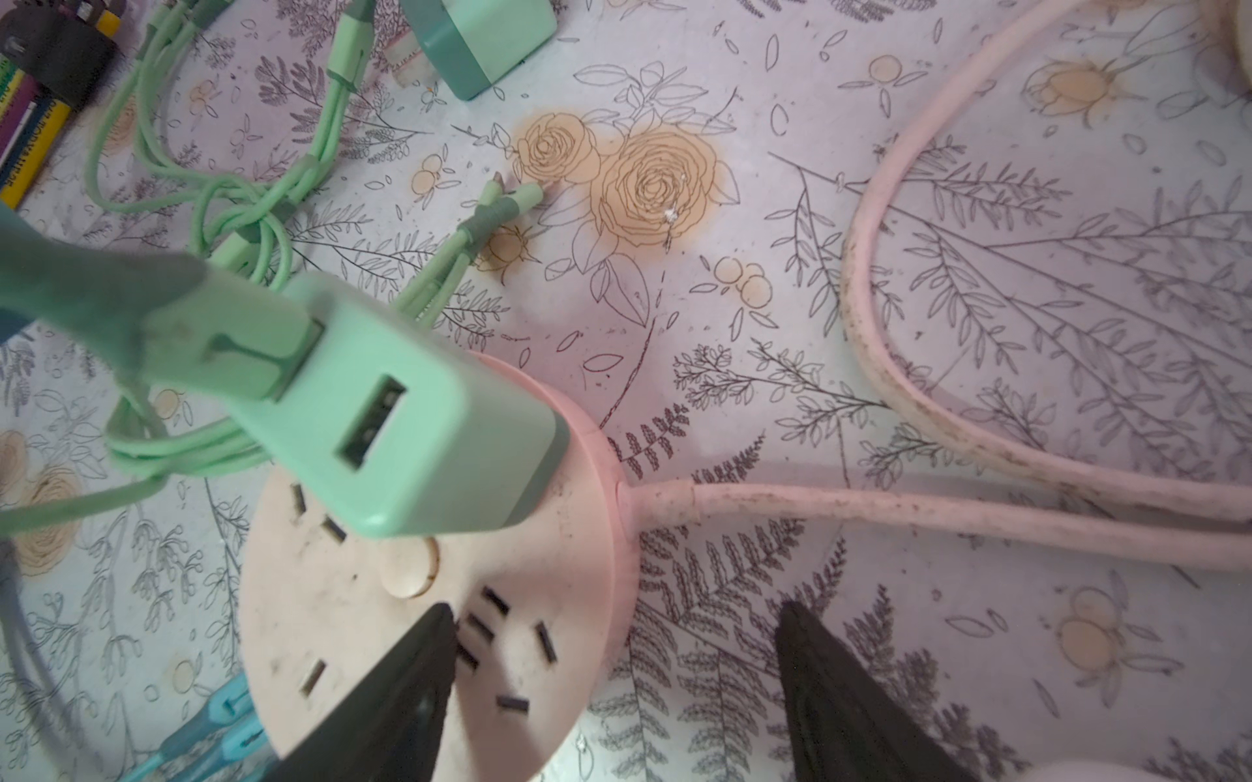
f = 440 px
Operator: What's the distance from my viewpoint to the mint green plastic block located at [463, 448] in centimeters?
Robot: Approximately 7.0 cm.
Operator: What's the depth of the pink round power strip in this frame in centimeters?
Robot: Approximately 9.2 cm.
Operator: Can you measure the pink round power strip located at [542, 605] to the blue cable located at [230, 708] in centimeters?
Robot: Approximately 11.9 cm.
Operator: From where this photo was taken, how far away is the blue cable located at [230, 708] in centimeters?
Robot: Approximately 13.2 cm.
